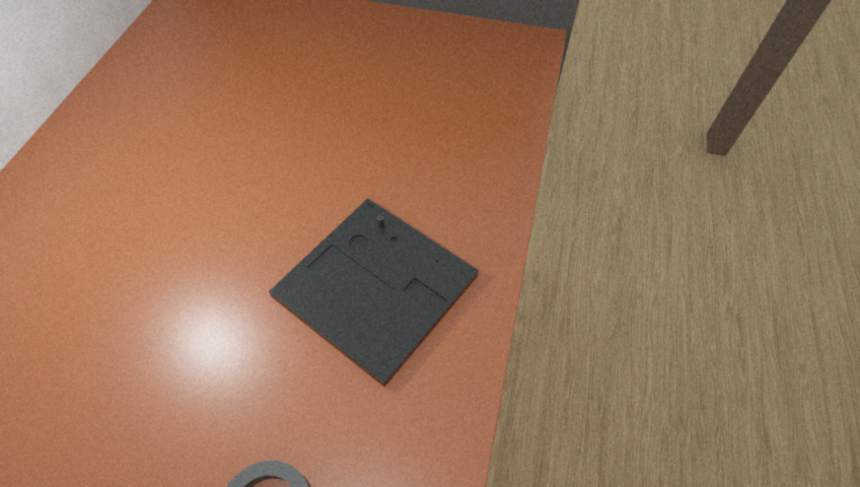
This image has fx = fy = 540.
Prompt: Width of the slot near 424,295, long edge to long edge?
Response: 3 cm

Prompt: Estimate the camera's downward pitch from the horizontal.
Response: 57 deg

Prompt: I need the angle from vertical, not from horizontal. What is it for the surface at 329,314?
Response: 90 deg

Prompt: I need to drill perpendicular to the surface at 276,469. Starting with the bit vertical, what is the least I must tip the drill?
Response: 0 deg

